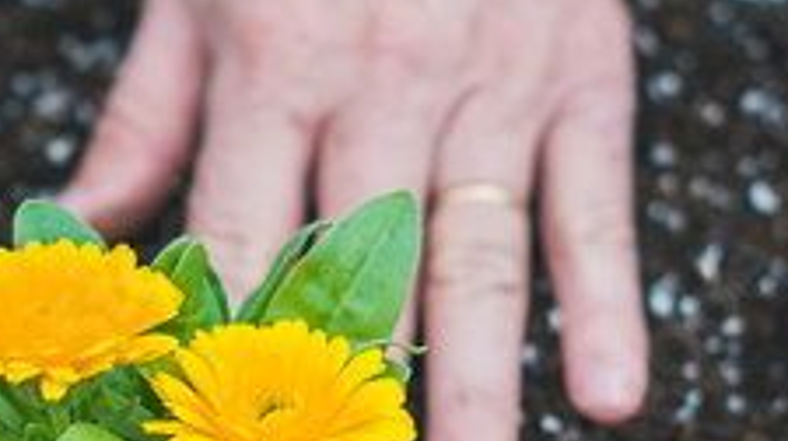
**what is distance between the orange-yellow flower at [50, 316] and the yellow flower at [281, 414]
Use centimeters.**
about 4.5 cm

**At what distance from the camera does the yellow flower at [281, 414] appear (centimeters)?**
about 42.7 cm

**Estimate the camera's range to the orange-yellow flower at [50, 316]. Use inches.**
about 17.0 in

